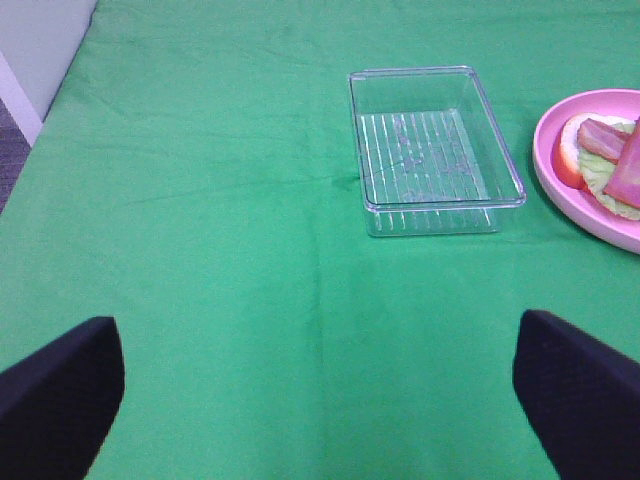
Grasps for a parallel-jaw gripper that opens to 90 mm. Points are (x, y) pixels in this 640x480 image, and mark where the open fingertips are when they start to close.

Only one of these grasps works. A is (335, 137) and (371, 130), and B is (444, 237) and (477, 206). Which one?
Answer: A

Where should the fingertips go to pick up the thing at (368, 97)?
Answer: [[327, 137], [379, 144]]

